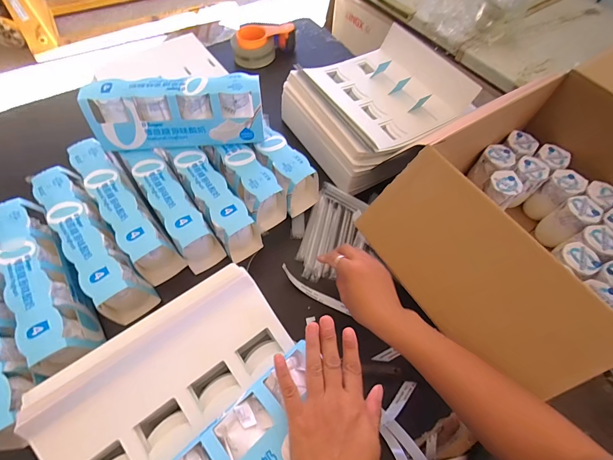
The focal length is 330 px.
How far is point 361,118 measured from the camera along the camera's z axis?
0.649 m

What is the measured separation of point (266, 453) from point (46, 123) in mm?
826

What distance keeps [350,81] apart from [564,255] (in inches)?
20.31

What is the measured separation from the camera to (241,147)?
58.4cm

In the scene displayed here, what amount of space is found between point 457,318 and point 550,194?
0.920 ft

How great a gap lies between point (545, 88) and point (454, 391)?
1.649 feet

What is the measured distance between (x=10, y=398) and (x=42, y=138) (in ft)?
1.899

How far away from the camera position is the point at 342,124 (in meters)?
0.611

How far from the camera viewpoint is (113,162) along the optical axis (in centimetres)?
56.2

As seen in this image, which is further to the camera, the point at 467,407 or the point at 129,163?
the point at 129,163

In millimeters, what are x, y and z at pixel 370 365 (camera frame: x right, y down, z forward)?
(96, 204, 494)

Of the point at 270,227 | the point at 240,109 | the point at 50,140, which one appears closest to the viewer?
the point at 240,109

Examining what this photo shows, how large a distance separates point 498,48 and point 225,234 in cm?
89.6

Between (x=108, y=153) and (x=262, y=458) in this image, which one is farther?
(x=108, y=153)

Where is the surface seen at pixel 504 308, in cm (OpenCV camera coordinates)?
(26.4, 10.6, 43.9)

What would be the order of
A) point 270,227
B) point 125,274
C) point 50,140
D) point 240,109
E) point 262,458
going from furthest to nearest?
point 50,140, point 270,227, point 240,109, point 125,274, point 262,458

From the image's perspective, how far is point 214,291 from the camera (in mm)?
416

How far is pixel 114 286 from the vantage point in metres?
0.450

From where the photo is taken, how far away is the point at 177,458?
31.7 centimetres

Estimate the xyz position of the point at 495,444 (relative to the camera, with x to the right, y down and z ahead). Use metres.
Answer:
(0.190, 0.216, 0.330)

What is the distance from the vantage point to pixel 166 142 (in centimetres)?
56.1

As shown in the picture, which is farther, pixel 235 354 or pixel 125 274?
pixel 125 274

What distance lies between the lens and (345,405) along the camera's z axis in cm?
32.4
